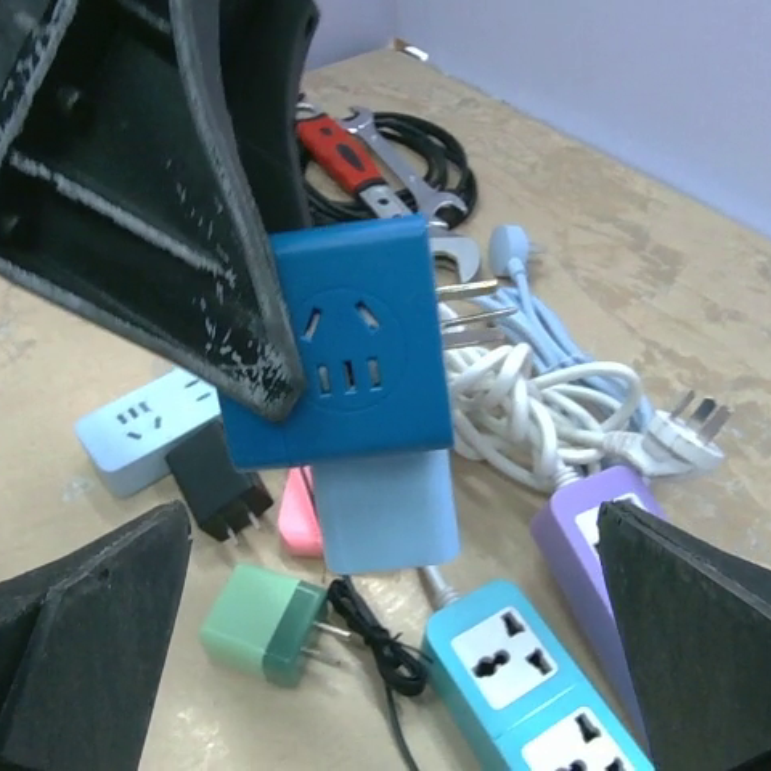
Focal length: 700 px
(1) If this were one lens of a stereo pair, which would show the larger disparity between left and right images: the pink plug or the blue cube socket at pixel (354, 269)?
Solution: the blue cube socket
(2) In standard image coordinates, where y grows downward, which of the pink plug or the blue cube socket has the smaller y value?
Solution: the blue cube socket
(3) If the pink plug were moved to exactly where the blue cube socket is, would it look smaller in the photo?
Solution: no
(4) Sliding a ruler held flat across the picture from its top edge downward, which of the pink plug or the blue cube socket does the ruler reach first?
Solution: the blue cube socket
